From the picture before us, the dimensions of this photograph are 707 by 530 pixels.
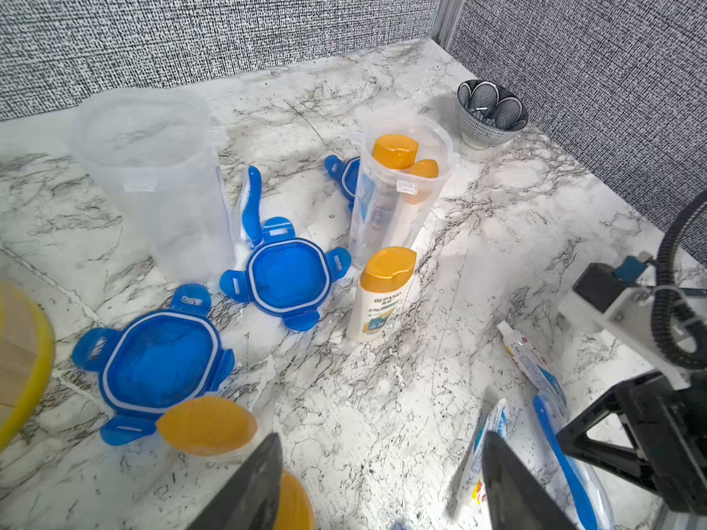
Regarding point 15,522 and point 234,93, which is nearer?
point 15,522

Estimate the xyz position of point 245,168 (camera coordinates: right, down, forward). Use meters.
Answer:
(-0.128, -0.108, 0.384)

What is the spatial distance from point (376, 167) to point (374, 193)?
0.023 m

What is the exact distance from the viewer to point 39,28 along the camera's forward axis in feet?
1.208

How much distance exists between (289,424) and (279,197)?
0.231 metres

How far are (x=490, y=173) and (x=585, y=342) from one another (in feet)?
0.830

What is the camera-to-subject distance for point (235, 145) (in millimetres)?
405

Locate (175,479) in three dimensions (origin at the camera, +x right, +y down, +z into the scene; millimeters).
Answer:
(-126, 143, 227)

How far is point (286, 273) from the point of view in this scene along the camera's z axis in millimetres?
320

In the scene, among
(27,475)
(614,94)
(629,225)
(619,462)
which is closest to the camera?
(619,462)

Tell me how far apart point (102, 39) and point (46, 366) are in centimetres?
36.6

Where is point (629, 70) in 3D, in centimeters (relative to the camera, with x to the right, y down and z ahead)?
(44.6, -29.6, 47.3)

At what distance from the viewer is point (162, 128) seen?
230 mm

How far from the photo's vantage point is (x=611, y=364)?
0.327m

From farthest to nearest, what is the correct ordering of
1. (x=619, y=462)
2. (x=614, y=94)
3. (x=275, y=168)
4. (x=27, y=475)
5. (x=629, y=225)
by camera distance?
(x=614, y=94) > (x=629, y=225) > (x=275, y=168) > (x=27, y=475) > (x=619, y=462)

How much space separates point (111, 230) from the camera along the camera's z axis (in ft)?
1.049

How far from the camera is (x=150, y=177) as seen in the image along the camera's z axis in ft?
0.630

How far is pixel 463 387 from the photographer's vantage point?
29.0 cm

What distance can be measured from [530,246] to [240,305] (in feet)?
1.186

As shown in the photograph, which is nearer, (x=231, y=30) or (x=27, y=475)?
(x=27, y=475)

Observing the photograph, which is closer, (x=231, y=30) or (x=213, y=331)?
(x=213, y=331)

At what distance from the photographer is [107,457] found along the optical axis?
228 millimetres

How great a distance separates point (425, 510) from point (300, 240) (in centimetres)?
25.4
